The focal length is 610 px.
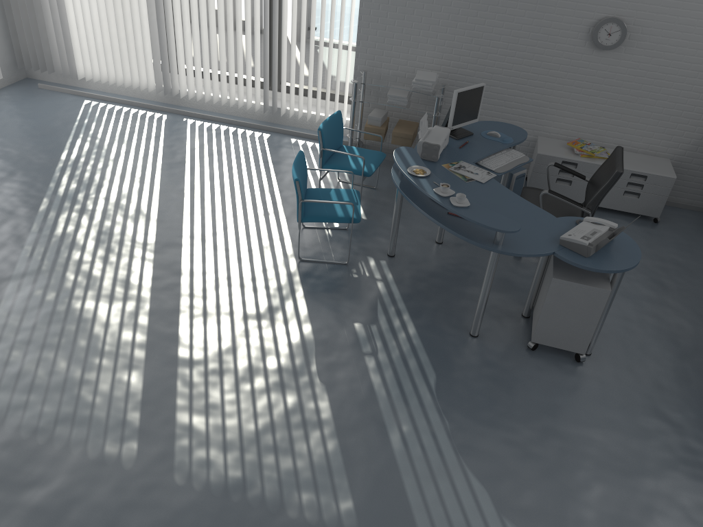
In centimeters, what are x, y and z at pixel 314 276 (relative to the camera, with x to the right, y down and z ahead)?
(-28, 10, 460)

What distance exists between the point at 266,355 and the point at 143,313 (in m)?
0.93

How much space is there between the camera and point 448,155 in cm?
477

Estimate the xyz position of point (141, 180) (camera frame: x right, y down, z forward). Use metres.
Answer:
(-1.93, -0.76, 5.59)

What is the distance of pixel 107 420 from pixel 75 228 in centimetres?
208

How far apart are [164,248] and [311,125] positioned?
2729 millimetres

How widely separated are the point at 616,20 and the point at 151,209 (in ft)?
14.2

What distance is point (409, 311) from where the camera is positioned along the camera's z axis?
4350mm

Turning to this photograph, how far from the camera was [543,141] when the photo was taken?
589 cm

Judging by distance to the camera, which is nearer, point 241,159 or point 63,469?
point 63,469

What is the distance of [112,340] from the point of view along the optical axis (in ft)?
12.7

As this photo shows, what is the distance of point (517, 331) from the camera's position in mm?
4263

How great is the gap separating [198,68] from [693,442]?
5.82 m

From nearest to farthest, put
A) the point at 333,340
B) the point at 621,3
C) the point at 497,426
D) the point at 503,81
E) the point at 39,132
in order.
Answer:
the point at 497,426, the point at 333,340, the point at 621,3, the point at 503,81, the point at 39,132

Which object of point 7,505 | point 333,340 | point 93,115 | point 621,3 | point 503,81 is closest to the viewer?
point 7,505

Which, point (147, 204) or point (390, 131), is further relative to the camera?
point (390, 131)

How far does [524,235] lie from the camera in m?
3.86

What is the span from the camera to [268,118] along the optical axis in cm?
692

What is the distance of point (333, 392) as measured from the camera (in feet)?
12.0

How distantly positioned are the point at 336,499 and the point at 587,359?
6.61 ft

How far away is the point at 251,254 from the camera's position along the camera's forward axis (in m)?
4.78

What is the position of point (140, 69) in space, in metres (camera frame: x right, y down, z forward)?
(-2.38, -2.19, 6.87)
